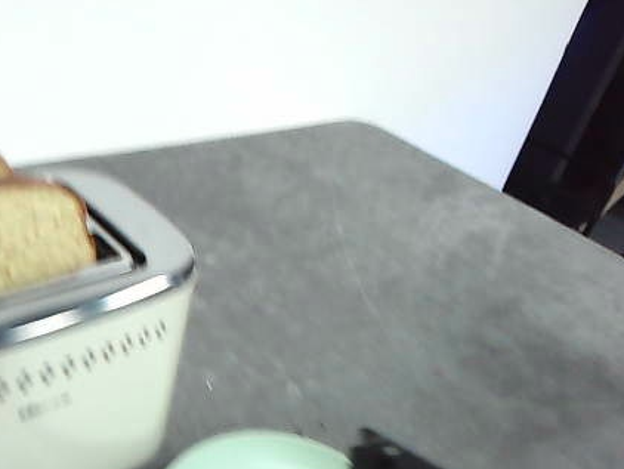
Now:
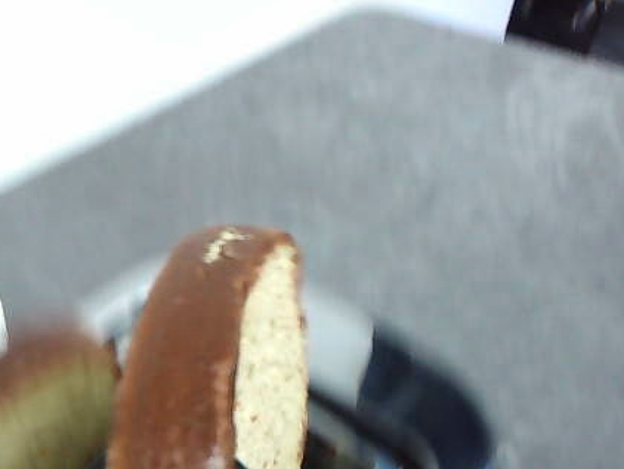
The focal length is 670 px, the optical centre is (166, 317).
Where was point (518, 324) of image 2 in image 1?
[349, 332]
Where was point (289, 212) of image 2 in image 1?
[226, 230]
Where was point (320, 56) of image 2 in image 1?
[303, 144]
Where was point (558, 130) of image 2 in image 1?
[456, 233]
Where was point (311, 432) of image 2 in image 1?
[103, 238]
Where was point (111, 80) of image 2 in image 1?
[132, 114]
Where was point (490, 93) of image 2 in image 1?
[419, 199]
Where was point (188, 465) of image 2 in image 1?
moved
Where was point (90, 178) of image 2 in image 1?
[94, 174]
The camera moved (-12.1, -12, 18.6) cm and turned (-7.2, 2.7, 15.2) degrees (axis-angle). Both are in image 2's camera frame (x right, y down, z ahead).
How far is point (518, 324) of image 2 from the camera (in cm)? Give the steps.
In image 1: (349, 332)
Lens distortion: small
Corrected for the turn = (349, 332) rotated by (7.2, -2.7, -15.2) degrees = (304, 204)
Disparity in x = 304 - 518 = -214 px
Pixels from centre = 304 - 166 = 138 px
Depth = (focal length × move right - pixels from centre × move ahead) / disparity = (670 × (-12.1) - 138 × 18.6) / (-214) = (-8107 - 2566.8) / (-214) = -10673.8 / (-214) = 49.9 cm
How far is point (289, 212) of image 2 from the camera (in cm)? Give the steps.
In image 1: (226, 230)
Lens distortion: small
Corrected for the turn = (226, 230) rotated by (7.2, -2.7, -15.2) degrees = (159, 135)
Disparity in x = 159 - 289 = -130 px
Pixels from centre = 159 - 166 = -7 px
Depth = (focal length × move right - pixels from centre × move ahead) / disparity = (670 × (-12.1) - (-7) × 18.6) / (-130) = (-8107 - (-130.2)) / (-130) = -7976.8 / (-130) = 61.4 cm
